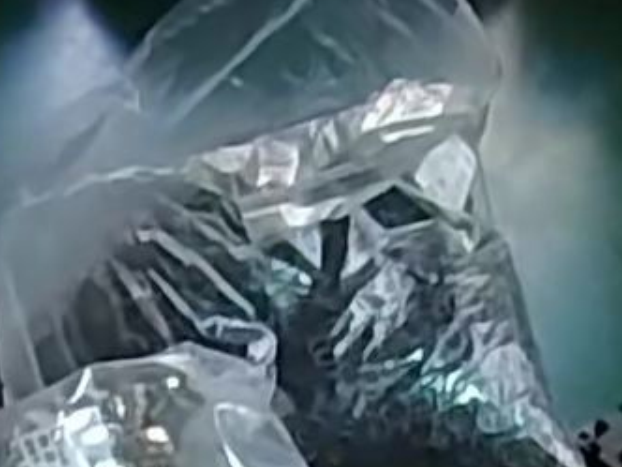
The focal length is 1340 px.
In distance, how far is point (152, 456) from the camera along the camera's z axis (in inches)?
17.25

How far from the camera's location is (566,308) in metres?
0.582

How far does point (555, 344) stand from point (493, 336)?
0.069 metres

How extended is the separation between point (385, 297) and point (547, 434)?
0.075 meters

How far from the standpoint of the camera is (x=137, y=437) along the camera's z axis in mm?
443

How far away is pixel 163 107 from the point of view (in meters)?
0.453

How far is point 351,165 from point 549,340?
0.159m

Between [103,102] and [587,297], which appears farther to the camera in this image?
[587,297]

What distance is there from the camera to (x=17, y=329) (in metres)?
0.470

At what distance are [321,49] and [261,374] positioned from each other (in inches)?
4.60

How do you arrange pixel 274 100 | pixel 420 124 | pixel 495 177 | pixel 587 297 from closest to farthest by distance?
pixel 420 124 < pixel 274 100 < pixel 587 297 < pixel 495 177

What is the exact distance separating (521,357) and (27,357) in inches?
7.08

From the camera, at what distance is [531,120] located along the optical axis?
722 mm

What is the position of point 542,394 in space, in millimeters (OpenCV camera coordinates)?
(84, 59, 497)

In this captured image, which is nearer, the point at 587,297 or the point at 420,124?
the point at 420,124

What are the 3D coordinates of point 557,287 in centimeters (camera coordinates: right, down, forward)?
(10.7, 2.3, 59.3)

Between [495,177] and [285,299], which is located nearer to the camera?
[285,299]

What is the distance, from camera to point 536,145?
0.715 meters

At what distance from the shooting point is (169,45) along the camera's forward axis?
0.444 meters

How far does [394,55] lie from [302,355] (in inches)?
4.49

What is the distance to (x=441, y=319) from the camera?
497 millimetres

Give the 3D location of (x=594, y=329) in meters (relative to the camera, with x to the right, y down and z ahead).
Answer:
(0.118, 0.040, 0.568)

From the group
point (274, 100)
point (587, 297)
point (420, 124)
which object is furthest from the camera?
point (587, 297)
